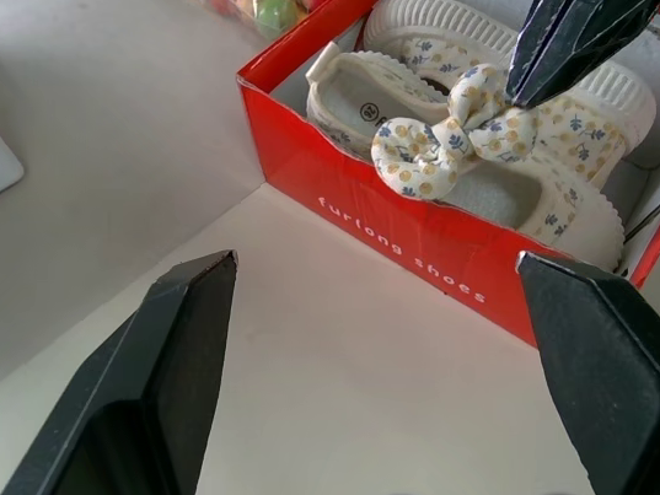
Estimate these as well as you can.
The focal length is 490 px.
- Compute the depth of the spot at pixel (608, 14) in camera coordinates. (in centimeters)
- I'd say 12.6cm.
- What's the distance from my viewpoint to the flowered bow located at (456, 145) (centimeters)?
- It's about 17.4cm away.
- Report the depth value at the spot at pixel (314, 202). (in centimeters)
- Depth: 27.7cm.
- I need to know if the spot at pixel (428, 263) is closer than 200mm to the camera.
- no
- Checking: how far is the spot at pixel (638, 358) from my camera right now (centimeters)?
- It's roughly 6.5cm from the lens.
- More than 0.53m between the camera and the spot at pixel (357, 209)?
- no
